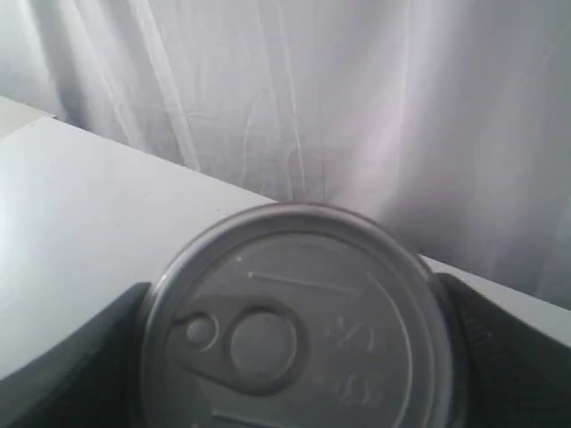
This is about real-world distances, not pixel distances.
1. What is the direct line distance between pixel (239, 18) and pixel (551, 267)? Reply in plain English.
The distance from pixel (239, 18) to pixel (551, 267) is 64.1 centimeters.
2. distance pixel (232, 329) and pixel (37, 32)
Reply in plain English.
The distance from pixel (232, 329) to pixel (37, 32) is 126.2 centimeters.
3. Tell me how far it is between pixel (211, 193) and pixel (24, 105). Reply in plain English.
The Euclidean distance from pixel (211, 193) to pixel (24, 105) measures 74.1 centimeters.
